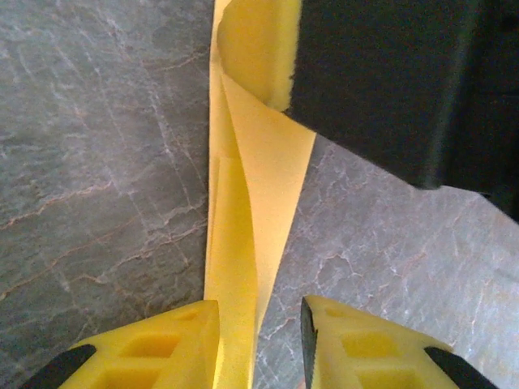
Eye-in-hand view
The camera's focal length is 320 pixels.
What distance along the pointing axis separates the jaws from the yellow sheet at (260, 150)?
34 millimeters

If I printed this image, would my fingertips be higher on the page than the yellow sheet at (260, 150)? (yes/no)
No

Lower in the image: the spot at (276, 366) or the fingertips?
The spot at (276, 366)

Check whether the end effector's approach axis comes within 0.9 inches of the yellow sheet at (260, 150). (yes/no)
No

